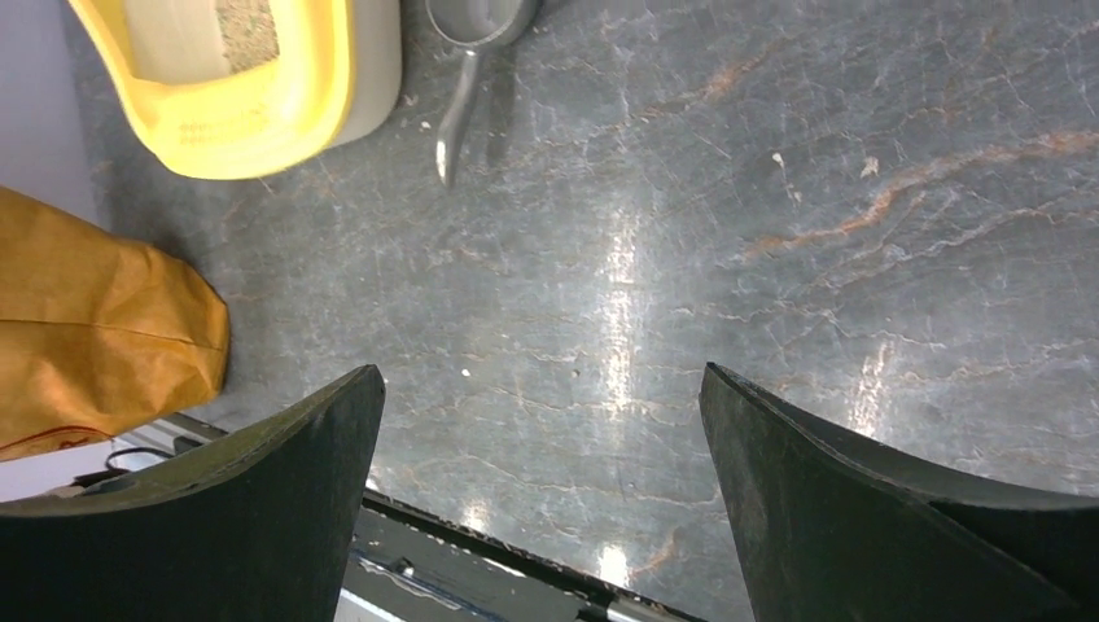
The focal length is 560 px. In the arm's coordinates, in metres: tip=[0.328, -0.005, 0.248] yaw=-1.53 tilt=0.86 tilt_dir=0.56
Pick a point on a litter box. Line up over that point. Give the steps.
Litter box: at (231, 126)
Going straight down, the gripper lands at: (733, 285)
Offset right in the picture ~ -0.355 m
Offset up in the picture ~ 0.116 m
Picture right, in the arm's axes = (cos(yaw), sin(yaw)) = (cos(-1.53), sin(-1.53)) = (0.041, -0.999)
Picture up, in the arm's axes = (-sin(yaw), cos(yaw)) = (0.999, 0.041)
Move = offset right * picture right + offset up * picture up = -0.355 * (0.041, -0.999) + 0.116 * (0.999, 0.041) = (0.101, 0.359) m
Goal = tip + move = (0.328, -0.005) + (0.101, 0.359) = (0.429, 0.354) m
Distance to move = sqrt(0.101**2 + 0.359**2) = 0.373 m
Lined up already (within 0.02 m)? 0.373 >= 0.02, so no
